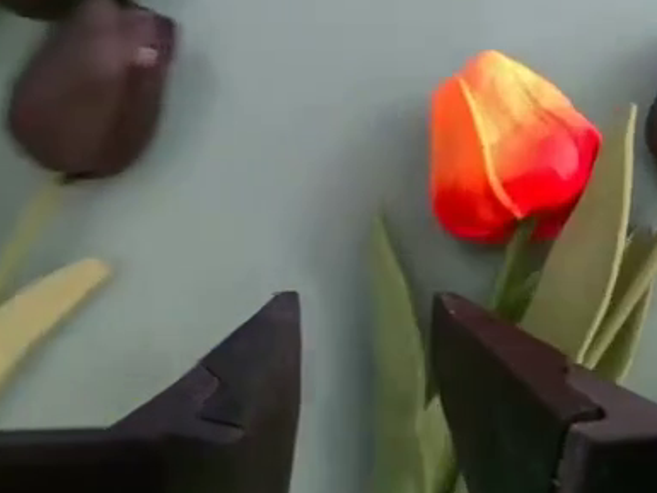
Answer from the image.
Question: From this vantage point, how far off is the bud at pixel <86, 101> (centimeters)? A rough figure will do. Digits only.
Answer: 12

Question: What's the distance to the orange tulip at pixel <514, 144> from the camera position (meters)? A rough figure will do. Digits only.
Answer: 0.11

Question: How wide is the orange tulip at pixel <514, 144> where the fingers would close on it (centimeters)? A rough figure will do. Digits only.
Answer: 3

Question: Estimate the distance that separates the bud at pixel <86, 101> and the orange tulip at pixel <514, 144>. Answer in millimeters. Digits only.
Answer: 93

